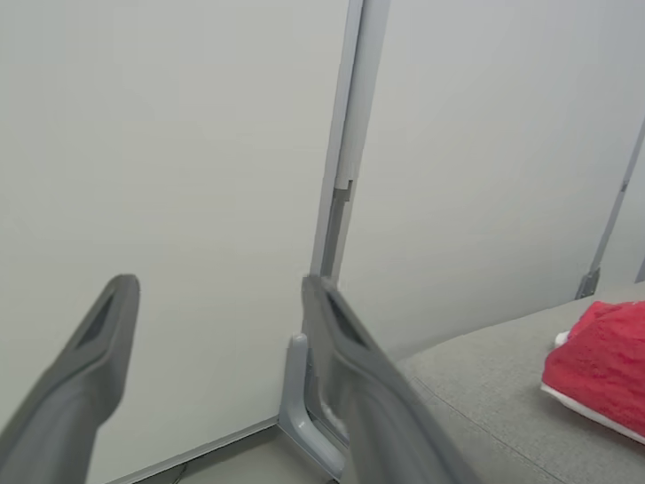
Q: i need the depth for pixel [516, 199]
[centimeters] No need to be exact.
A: approximately 108 centimeters
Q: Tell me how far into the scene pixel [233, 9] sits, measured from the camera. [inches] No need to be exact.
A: approximately 20 inches
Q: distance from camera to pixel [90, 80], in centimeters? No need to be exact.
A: approximately 41 centimeters
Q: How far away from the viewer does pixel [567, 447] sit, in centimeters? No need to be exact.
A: approximately 41 centimeters
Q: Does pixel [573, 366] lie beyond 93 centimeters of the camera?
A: no
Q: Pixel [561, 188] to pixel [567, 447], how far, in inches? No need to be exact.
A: approximately 37 inches
